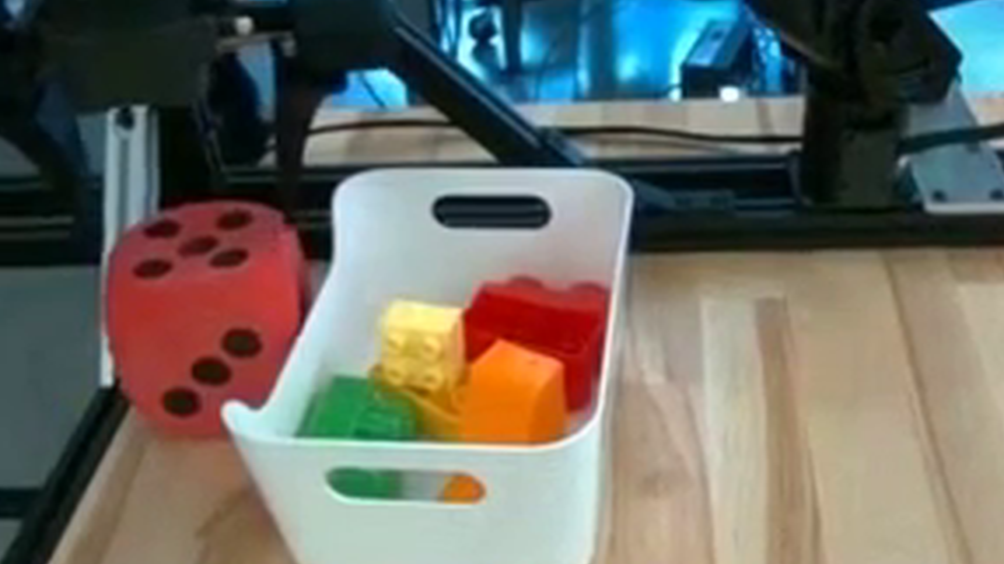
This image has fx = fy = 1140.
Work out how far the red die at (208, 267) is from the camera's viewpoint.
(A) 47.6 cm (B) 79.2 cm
(A)
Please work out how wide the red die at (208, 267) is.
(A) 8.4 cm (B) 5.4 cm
(A)
